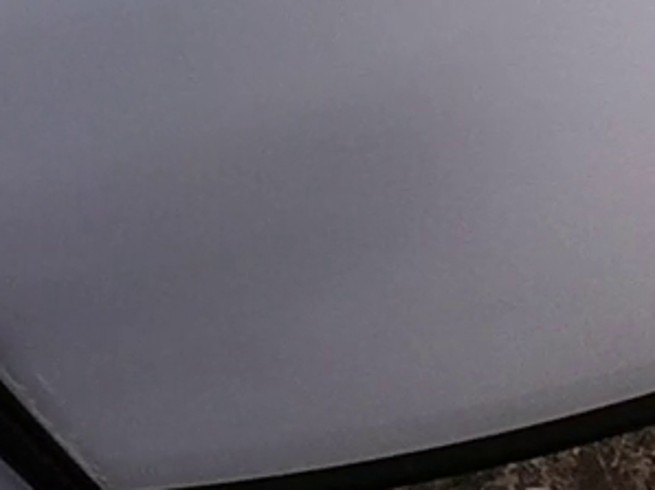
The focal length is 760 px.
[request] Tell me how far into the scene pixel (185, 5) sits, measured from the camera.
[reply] 310 millimetres
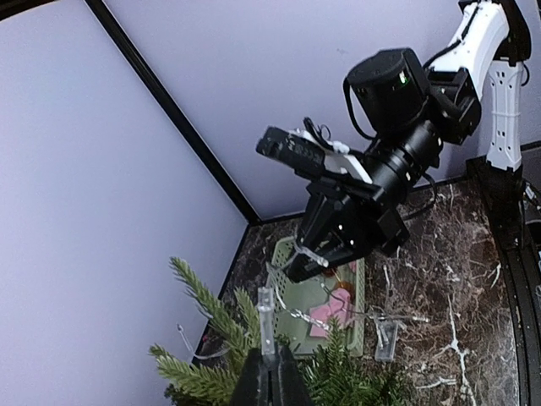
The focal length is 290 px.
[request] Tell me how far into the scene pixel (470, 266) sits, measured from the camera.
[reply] 465 millimetres
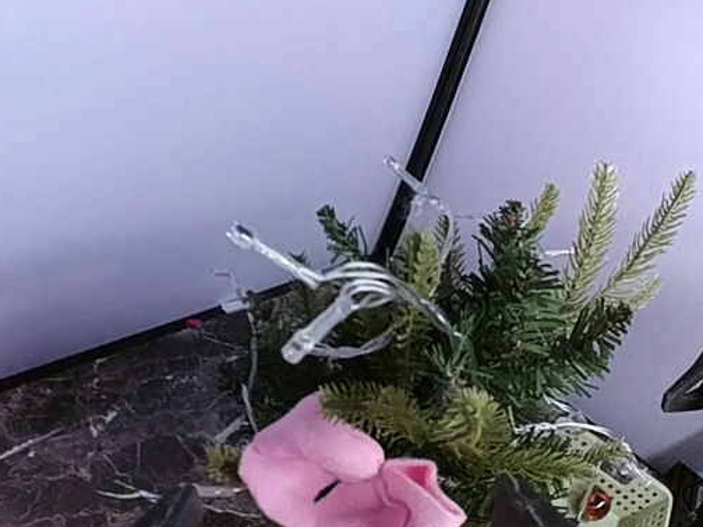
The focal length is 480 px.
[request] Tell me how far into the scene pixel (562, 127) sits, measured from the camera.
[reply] 720 millimetres
